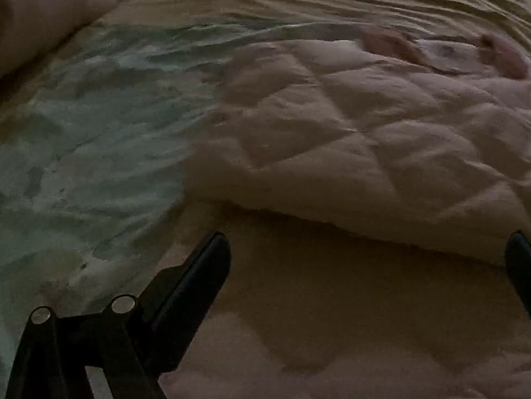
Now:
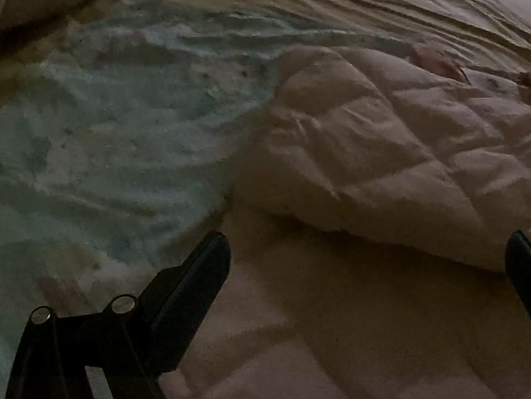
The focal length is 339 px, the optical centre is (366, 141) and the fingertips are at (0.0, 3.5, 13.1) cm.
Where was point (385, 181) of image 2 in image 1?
[297, 159]
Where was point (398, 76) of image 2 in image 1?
[329, 60]
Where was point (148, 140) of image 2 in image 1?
[122, 153]
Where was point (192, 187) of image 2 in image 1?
[160, 188]
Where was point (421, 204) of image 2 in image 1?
[332, 180]
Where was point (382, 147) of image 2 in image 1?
[301, 127]
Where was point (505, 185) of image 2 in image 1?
[433, 157]
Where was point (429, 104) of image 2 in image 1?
[357, 82]
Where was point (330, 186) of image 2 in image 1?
[252, 169]
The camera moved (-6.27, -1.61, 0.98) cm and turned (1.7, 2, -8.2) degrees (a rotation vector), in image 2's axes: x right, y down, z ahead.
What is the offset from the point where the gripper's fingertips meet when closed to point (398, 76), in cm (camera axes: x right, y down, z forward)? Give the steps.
In image 1: (329, 60)
Lens distortion: small
With the camera's turn undone = (329, 60) rotated by (-1.7, -2, 8.2) degrees = (329, 65)
Shift in x = 329 - 398 = -69 px
Pixels from centre = 329 - 366 = -37 px
Depth = (focal length * move right - pixels from centre * move ahead) / shift = (339 * (-6.27) - (-37) * 0.98) / (-69) = (-2125.53 - (-36.26)) / (-69) = -2089.27 / (-69) = 30.3 cm
Right of the camera = (x - centre x) * depth / focal length = (398 - 366) * 30.3 / 339 = 2.9 cm
Down from the camera = (y - centre y) * depth / focal length = (76 - 141) * 30.3 / 339 = -5.8 cm
From the fingertips = (right, down, depth) - fingertips = (2.9, -5.8, 30.3) - (0.0, 3.5, 13.1) = (2.9, -9.3, 17.2) cm
Is that point where the fingertips would close? no
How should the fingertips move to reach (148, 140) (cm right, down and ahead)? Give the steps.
In image 1: (122, 153)
Lens distortion: too large to triangulate
Depth by eye ~ 28.2 cm
Right of the camera ~ -21.3 cm
Down from the camera ~ -0.2 cm
From the fingertips = (right, down, depth) - fingertips = (-21.3, -0.2, 28.2) - (0.0, 3.5, 13.1) = (-21.3, -3.7, 15.1) cm
Is that point where the fingertips would close? no
